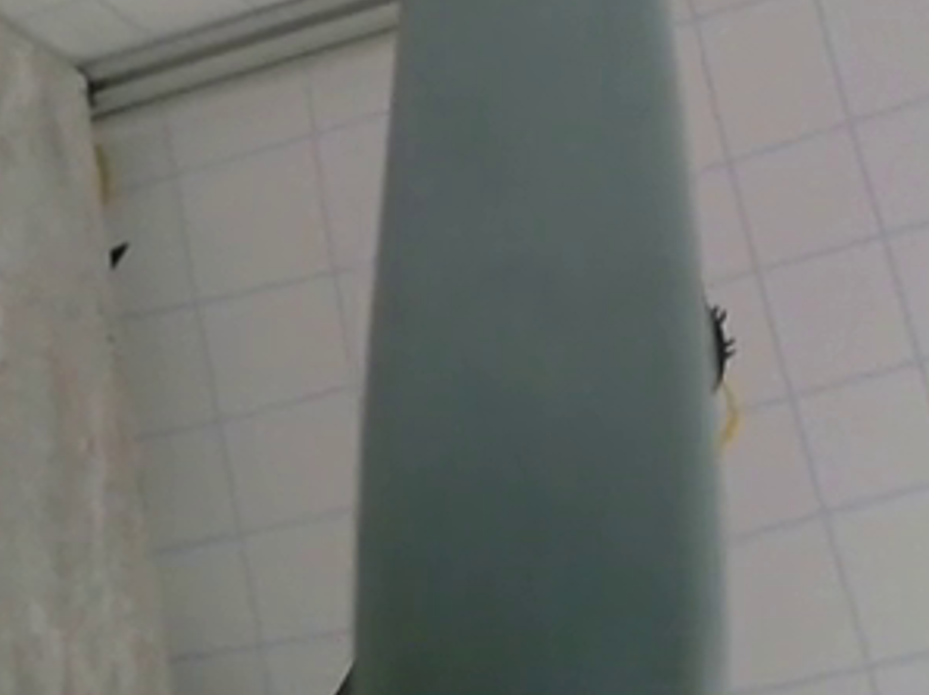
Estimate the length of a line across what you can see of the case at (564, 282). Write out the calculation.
Physical size ≈ 1.4 cm
Endpoints: (375, 282), (699, 282)
Size in the image = 699 - 375 = 324 px
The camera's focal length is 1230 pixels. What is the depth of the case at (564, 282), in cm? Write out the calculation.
Depth = focal length × physical size / size in the image = 1230 × 1.4 / 324 = 5.3 cm
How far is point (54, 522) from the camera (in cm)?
59.0
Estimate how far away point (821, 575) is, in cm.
67.8
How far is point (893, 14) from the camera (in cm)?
72.9
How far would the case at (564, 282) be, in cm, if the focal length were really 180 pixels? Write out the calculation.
Depth = focal length × physical size / size in the image = 180 × 1.4 / 324 = 0.8 cm
